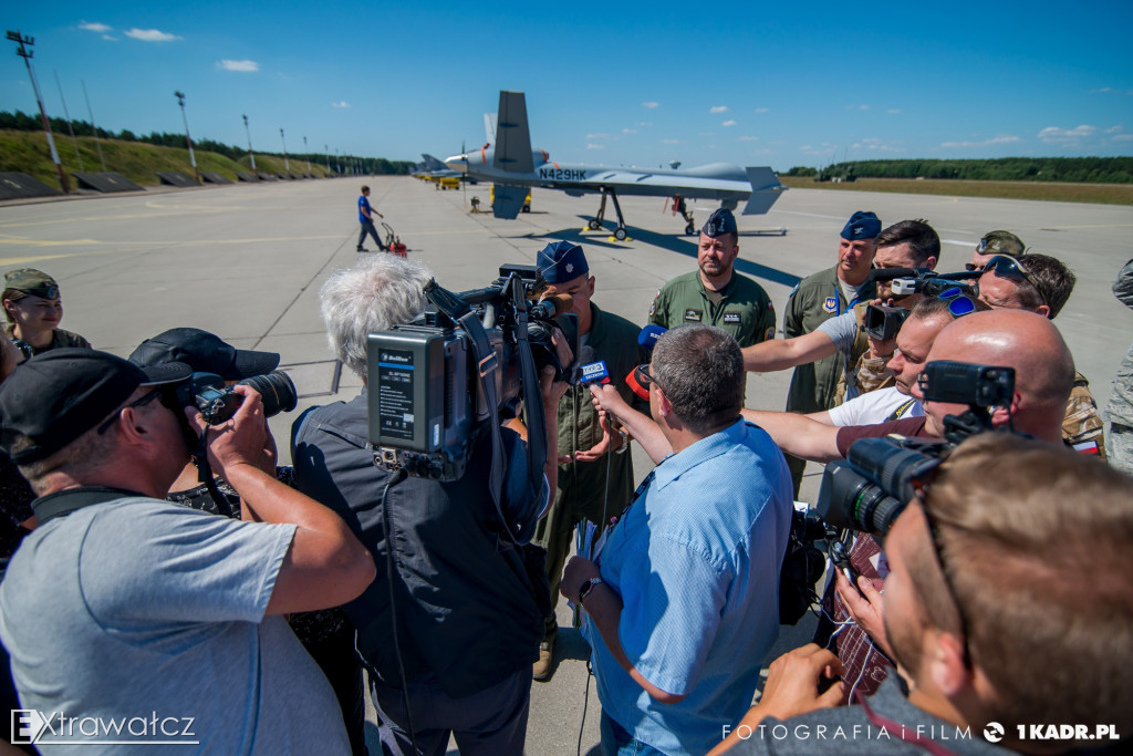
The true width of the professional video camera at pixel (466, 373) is 283 mm.
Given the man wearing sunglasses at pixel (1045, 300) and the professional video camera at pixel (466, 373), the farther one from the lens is the man wearing sunglasses.
